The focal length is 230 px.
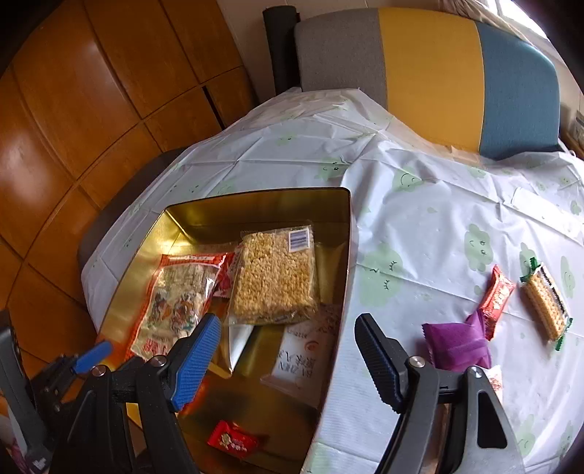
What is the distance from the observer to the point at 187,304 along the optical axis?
8.83 inches

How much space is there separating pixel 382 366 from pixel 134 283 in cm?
31.3

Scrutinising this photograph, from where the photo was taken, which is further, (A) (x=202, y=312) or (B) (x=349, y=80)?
(B) (x=349, y=80)

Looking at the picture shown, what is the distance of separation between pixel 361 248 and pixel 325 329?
0.10 m

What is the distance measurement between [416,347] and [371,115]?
25.43 inches

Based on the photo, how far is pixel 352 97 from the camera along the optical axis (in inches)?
22.21

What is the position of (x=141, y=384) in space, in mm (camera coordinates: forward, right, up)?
(58, -52, -46)

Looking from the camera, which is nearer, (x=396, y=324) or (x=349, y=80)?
(x=396, y=324)

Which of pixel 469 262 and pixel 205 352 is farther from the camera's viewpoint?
pixel 469 262

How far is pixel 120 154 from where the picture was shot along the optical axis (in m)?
0.67

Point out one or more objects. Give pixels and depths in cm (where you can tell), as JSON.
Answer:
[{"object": "tablecloth", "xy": [438, 219], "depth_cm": 22.3}, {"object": "green-edged rice bar", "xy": [545, 303]}, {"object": "gold tin", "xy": [256, 195], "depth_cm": 25.7}, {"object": "chair", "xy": [430, 73]}, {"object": "puffed rice slab", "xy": [274, 277], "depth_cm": 19.2}, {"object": "small red candy", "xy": [234, 438], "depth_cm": 13.5}]

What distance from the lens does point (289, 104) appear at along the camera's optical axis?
617mm

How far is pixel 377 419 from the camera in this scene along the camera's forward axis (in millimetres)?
133

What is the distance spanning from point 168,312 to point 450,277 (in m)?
0.31

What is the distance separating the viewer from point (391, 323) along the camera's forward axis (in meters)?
0.18

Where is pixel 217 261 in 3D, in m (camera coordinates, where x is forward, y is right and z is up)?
(0.255, -0.081, -0.008)

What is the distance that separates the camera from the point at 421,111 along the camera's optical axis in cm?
56.7

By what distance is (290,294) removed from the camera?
176mm
